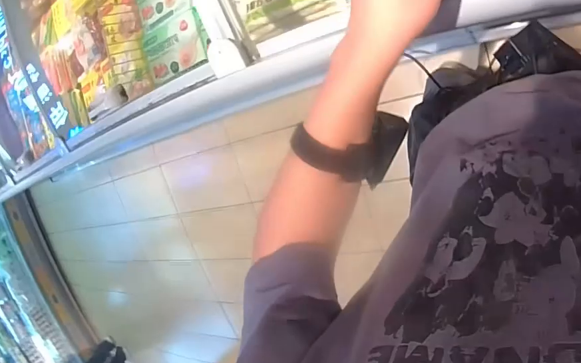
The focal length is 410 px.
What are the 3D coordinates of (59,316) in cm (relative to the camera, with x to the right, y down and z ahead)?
(-281.7, 154.1, 410.3)

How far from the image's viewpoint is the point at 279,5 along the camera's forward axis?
721 mm

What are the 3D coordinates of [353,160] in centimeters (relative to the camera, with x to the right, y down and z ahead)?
(5.4, -1.8, 35.3)

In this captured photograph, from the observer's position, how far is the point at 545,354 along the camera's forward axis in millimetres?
167

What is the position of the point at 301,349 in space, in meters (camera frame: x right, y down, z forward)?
(0.004, 0.119, 0.275)

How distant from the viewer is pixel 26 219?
3.826 meters

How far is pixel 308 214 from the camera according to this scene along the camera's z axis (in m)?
0.359

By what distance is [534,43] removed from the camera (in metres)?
0.537

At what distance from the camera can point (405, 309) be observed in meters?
0.256

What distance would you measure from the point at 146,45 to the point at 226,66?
69.0 cm

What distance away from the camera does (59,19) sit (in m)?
1.351

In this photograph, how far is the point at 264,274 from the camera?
35.8 centimetres

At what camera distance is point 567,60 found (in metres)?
0.489
